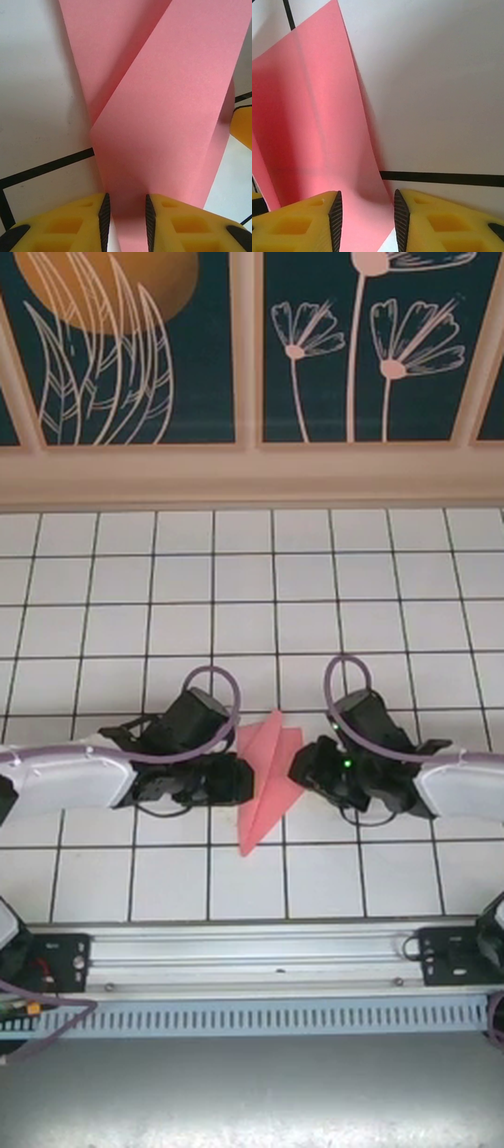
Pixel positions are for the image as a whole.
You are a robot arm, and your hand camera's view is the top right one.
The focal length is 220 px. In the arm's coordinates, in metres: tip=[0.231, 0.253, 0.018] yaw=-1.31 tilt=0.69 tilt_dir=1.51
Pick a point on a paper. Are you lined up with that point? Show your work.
Paper: at (313, 128)
Spot straight below the gripper: (379, 193)
Error right in the image ~ -0.039 m
Error up in the image ~ 0.024 m
Image right, in the arm's axes = (cos(yaw), sin(yaw)) = (cos(-1.31), sin(-1.31)) = (0.258, -0.966)
Image up, in the arm's axes = (-sin(yaw), cos(yaw)) = (0.966, 0.258)
Move = error right * image right + error up * image up = -0.039 * (0.258, -0.966) + 0.024 * (0.966, 0.258) = (0.013, 0.044) m
Goal = tip + move = (0.231, 0.253) + (0.013, 0.044) = (0.244, 0.297) m
Length of the move = sqrt(0.013**2 + 0.044**2) = 0.046 m
Lined up (within 0.02 m)? 0.046 >= 0.02, so no
